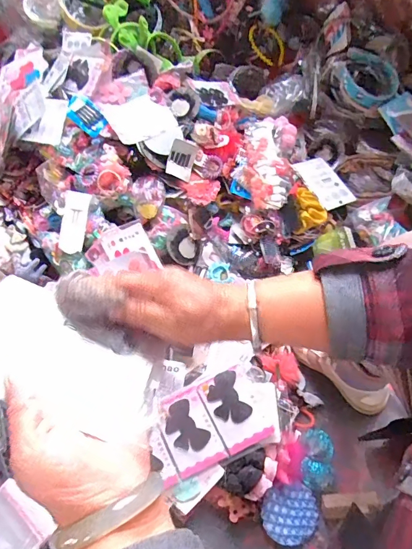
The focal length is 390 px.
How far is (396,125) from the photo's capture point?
37.30 inches

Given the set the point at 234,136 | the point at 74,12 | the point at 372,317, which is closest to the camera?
the point at 372,317

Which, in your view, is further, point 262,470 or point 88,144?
point 88,144

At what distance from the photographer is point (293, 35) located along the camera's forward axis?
1.24m

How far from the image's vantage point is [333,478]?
2.236 ft

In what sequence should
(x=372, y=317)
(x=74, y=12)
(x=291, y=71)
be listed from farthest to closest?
1. (x=291, y=71)
2. (x=74, y=12)
3. (x=372, y=317)

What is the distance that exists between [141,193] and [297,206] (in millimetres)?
352

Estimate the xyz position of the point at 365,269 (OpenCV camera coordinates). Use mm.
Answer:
(124, -4, 305)

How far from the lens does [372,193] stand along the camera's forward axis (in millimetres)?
926

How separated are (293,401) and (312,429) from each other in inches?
2.37

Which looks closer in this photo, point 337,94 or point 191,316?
point 191,316

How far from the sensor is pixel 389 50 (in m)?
1.01

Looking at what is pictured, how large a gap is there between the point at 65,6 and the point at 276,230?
86.8cm

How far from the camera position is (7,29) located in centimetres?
118.1

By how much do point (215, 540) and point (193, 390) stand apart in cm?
24.3

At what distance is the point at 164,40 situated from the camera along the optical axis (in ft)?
3.42

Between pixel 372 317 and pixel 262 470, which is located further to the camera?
pixel 262 470

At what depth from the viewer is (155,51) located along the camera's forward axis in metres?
1.06

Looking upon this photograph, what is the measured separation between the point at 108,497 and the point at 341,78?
1.04m

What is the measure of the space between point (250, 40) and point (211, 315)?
3.836ft

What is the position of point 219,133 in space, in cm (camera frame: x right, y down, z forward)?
(3.4, -34.6, 96.0)

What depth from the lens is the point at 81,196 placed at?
0.86 meters

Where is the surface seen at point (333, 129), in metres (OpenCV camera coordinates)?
(0.361, -0.412, 1.114)
